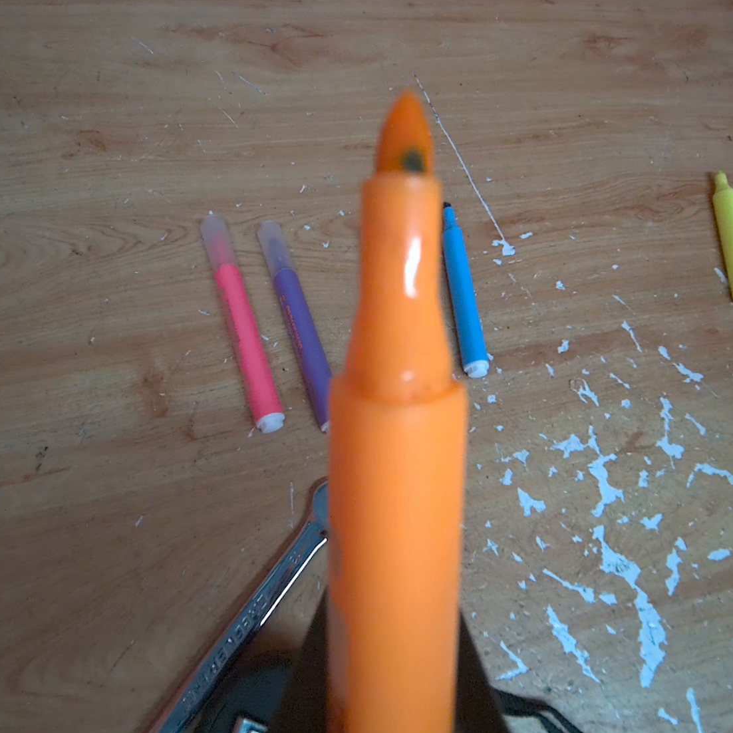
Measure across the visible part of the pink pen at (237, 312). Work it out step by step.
True size ≈ 13.7 cm
Edges: (208, 215), (273, 431)
Size in pixels = √((273 - 208)² + (431 - 215)²) = 226 px
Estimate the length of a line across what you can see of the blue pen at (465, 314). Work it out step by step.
True size ≈ 12.0 cm
Edges: (444, 204), (478, 377)
Size in pixels = √((478 - 444)² + (377 - 204)²) = 176 px
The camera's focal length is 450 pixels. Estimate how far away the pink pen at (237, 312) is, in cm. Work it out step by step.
Distance = focal length × true size / size in pixels = 450 × 13.7 / 226 = 27.3 cm
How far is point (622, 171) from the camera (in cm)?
37.0
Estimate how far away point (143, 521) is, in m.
0.22
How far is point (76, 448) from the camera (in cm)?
23.0
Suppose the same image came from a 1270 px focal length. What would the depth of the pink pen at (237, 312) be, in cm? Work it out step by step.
Distance = focal length × true size / size in pixels = 1270 × 13.7 / 226 = 77.0 cm
